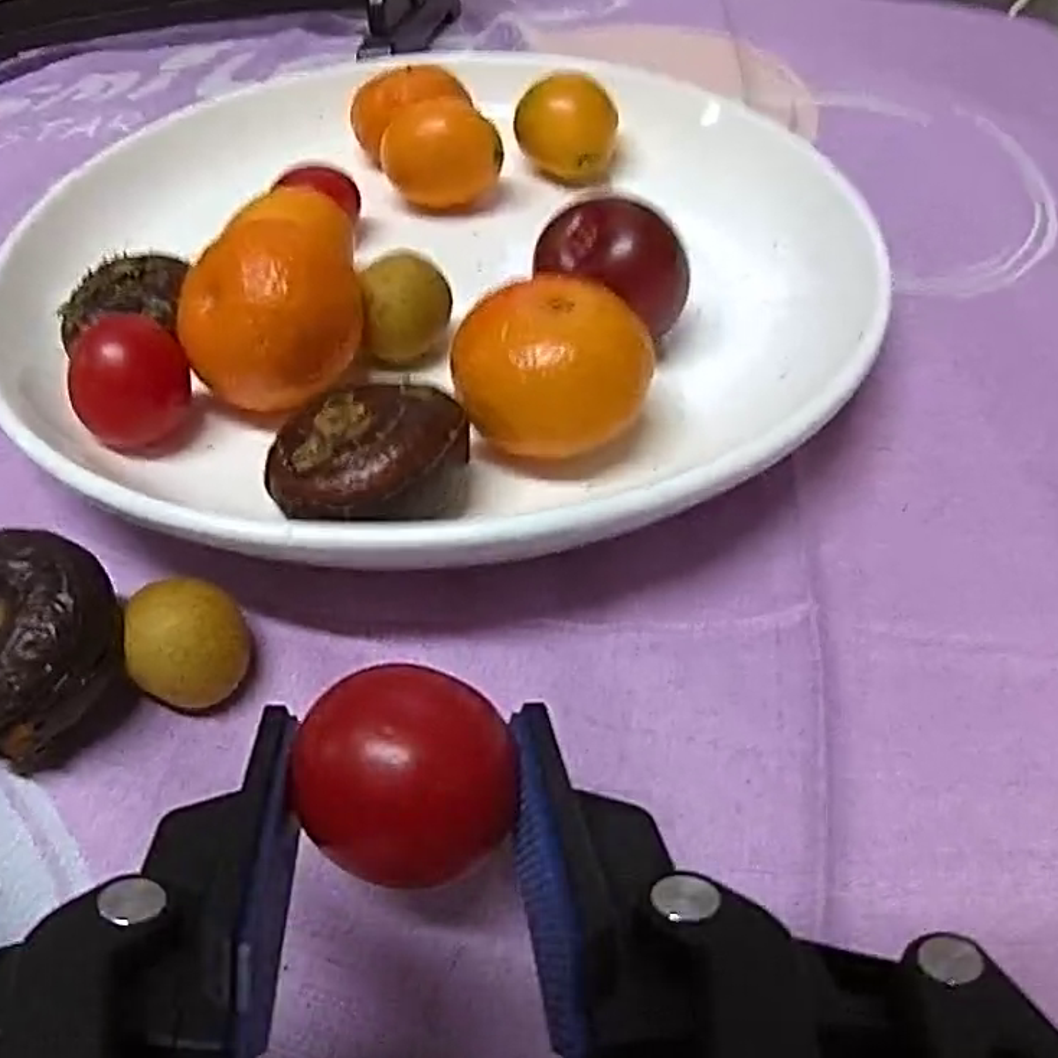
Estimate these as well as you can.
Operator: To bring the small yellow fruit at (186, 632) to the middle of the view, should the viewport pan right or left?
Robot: Left.
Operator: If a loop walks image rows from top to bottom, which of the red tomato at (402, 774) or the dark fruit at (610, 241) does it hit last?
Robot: The red tomato.
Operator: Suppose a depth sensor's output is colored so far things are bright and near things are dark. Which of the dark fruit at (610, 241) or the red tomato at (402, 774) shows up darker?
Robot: The red tomato.
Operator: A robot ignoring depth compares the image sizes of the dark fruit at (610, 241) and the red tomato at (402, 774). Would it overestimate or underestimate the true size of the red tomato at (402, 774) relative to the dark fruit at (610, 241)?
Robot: Overestimate.
